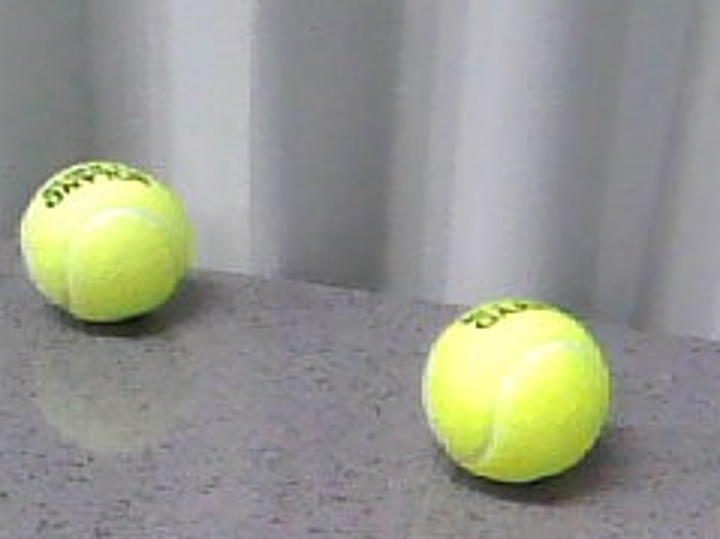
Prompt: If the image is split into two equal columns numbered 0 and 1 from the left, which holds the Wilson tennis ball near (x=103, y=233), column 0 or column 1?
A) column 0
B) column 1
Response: A

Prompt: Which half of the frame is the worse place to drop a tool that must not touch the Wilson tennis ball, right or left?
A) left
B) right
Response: A

